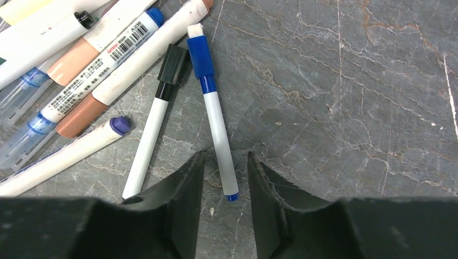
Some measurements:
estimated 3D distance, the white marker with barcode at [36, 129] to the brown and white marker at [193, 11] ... 12 cm
